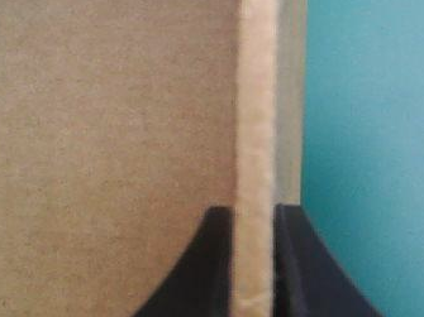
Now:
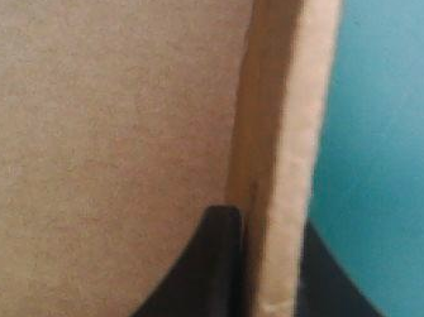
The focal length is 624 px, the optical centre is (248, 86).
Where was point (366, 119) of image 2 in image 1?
[352, 184]
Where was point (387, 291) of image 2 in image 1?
[359, 276]
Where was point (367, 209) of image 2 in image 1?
[350, 230]
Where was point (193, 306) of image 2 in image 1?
on the gripper
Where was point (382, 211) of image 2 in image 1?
[358, 232]
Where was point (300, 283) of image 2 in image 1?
on the gripper
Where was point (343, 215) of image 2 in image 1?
[338, 233]
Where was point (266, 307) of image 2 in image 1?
moved
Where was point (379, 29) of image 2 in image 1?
[360, 140]
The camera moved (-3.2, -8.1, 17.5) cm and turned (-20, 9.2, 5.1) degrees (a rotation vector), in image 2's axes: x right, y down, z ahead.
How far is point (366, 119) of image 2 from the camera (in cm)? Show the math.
Same point in image 1: (352, 184)
Lens distortion: small
Without the rotation = (352, 184) rotated by (20, -9.2, -5.1) degrees = (249, -41)
Shift in y = -41 − 119 = -160 px
Pixels from centre = -41 − 86 = -127 px
Depth = (focal length × move down − pixels from centre × move ahead) / shift = (624 × (-8.1) − (-127) × 17.5) / (-160) = (-5054.4 − (-2222.5)) / (-160) = -2831.9 / (-160) = 17.7 cm
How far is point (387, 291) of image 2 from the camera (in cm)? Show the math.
Same point in image 1: (359, 276)
Lens distortion: small
Without the rotation = (359, 276) rotated by (20, -9.2, -5.1) degrees = (260, 46)
Shift in y = 46 − 291 = -245 px
Pixels from centre = 46 − 86 = -40 px
Depth = (focal length × move down − pixels from centre × move ahead) / shift = (624 × (-8.1) − (-40) × 17.5) / (-245) = (-5054.4 − (-700)) / (-245) = -4354.4 / (-245) = 17.8 cm
